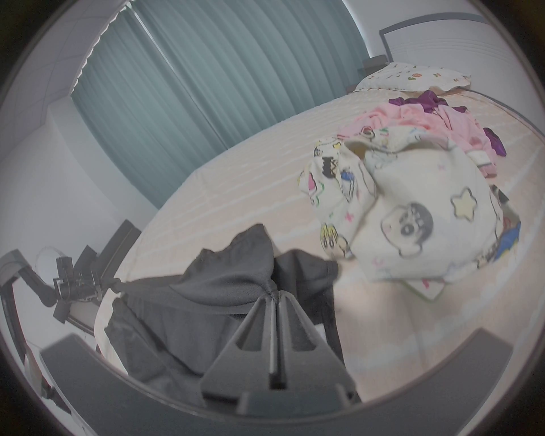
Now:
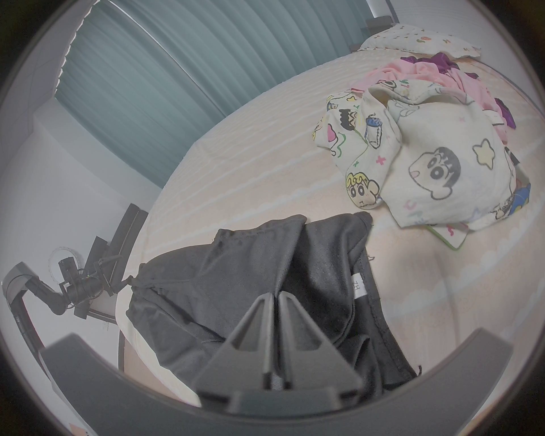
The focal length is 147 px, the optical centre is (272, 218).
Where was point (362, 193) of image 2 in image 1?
[332, 246]
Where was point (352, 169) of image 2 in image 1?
[327, 220]
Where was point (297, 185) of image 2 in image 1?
[277, 230]
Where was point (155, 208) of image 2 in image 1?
[148, 230]
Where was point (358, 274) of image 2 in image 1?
[321, 325]
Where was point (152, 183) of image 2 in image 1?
[150, 203]
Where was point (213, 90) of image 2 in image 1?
[218, 122]
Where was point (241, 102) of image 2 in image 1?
[242, 135]
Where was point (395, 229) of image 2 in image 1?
[365, 282]
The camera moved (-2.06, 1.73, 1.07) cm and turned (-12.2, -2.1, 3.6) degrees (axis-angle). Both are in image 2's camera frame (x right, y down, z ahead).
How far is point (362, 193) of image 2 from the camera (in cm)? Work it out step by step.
Same point in image 1: (332, 246)
Lens distortion: too large to triangulate
Depth ≈ 12.2 cm
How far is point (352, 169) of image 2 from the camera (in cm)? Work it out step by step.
Same point in image 1: (327, 220)
Lens distortion: too large to triangulate
Depth ≈ 14.1 cm
